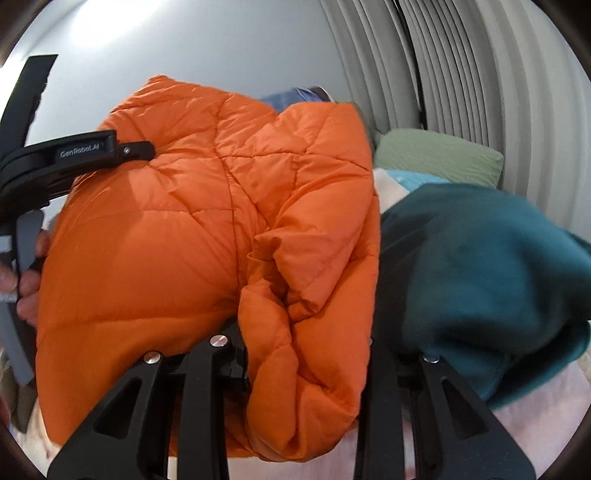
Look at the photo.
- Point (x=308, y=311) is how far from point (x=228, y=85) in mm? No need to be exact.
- 1220 mm
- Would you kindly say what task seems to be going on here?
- Handling or sorting clothes
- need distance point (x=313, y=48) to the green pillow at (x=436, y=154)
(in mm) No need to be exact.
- 950 mm
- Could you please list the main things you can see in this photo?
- I can see a puffy quilted item, a bundle of dark fabric, a pale green cushion-like item, curtains, black gripper jaws and part of a hand.
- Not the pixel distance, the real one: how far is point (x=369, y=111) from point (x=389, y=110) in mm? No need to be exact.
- 162 mm
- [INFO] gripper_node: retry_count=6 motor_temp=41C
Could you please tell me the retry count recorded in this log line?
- The retry count recorded in the log line is 6.
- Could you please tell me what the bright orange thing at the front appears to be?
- A puffy quilted garment, probably a jacket
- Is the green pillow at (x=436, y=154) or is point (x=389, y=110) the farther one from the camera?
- point (x=389, y=110)
